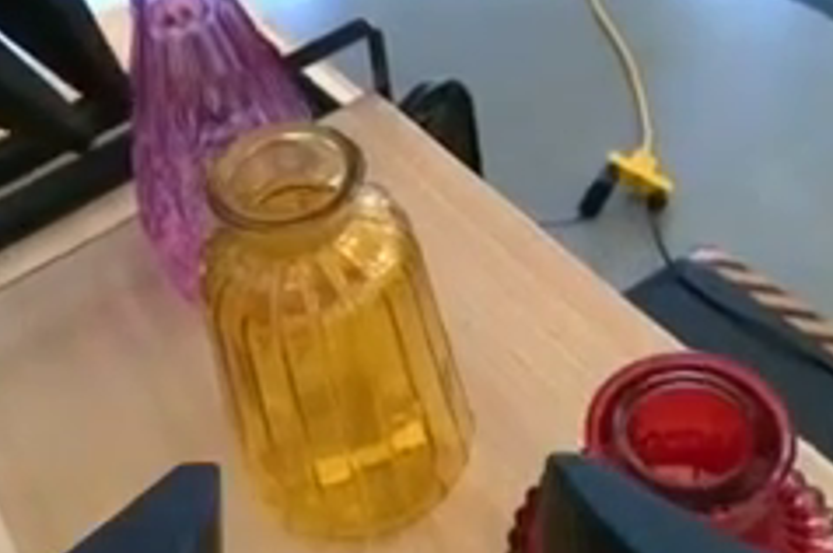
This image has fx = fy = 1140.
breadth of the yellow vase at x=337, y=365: 54 mm.
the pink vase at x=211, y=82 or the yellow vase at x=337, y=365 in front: The yellow vase.
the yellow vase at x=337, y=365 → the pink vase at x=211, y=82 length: 119 mm.
